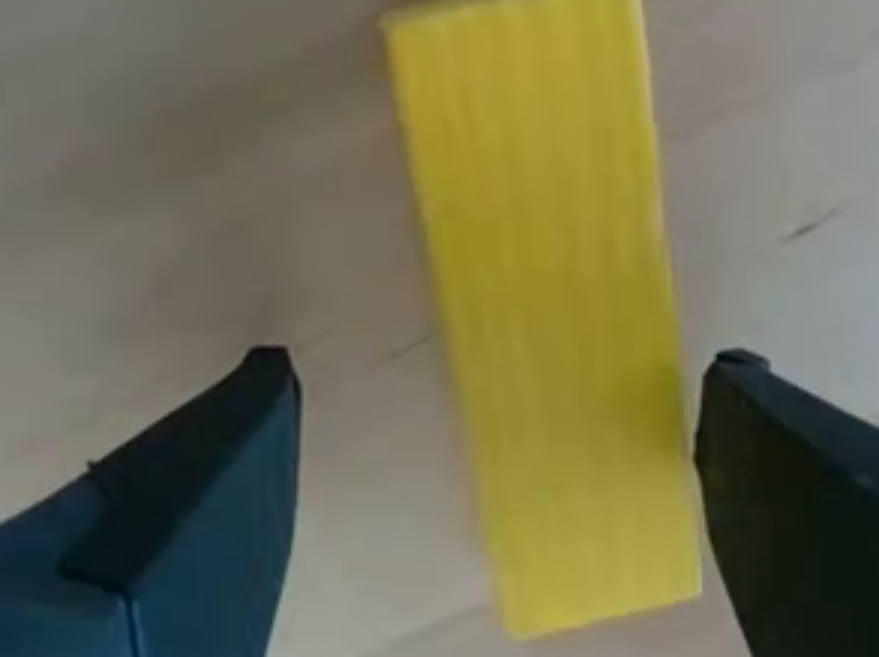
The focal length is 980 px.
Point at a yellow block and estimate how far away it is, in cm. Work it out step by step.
Location: (547, 292)
Endpoints: (443, 325), (673, 284)
Apparent size = √((673 - 443)² + (325 - 284)²) = 234 px
Real size ≈ 2.4 cm
Distance = focal length · real size / apparent size = 980 · 2.4 / 234 = 10.1 cm
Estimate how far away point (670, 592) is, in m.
0.11
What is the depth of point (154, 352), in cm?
10.7
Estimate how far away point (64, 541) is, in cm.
6.5
